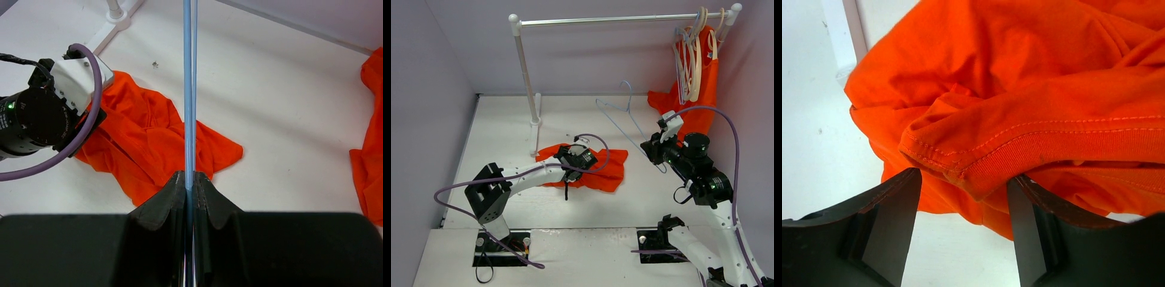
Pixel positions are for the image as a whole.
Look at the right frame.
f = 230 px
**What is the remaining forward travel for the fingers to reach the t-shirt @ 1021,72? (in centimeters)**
6.2 centimeters

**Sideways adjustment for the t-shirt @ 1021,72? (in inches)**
1.6 inches to the right

